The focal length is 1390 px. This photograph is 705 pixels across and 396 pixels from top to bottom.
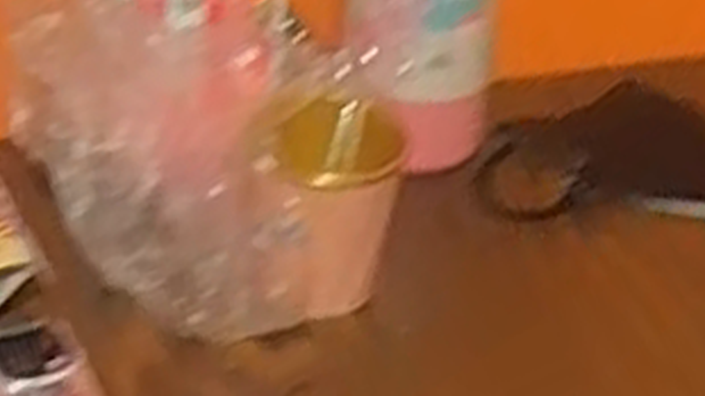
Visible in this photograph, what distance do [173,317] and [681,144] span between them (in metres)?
0.270

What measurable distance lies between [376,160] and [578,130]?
170 millimetres

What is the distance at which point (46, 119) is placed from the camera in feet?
1.966

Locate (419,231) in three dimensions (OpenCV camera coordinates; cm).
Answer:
(3.0, 1.5, 65.1)

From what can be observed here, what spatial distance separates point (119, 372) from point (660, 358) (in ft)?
0.721

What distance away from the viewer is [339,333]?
1.924ft

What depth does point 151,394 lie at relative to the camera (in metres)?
0.555

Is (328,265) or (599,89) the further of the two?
(599,89)

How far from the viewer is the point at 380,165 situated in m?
0.571

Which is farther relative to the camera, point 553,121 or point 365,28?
point 553,121

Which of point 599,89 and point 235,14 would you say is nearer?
point 235,14

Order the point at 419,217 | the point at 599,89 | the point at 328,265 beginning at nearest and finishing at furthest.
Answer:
1. the point at 328,265
2. the point at 419,217
3. the point at 599,89

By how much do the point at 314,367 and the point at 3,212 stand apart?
0.142m

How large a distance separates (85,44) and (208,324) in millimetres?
128

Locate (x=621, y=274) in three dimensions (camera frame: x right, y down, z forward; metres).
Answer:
(0.118, 0.033, 0.632)

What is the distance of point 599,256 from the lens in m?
0.644

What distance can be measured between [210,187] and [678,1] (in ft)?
1.135

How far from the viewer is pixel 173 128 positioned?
0.590 meters

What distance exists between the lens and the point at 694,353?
1.942 ft

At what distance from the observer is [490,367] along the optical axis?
1.877 feet

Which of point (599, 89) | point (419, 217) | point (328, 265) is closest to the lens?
point (328, 265)

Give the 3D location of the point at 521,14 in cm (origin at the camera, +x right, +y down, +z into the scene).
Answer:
(9.4, -10.2, 78.8)

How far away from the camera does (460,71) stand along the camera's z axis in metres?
0.653
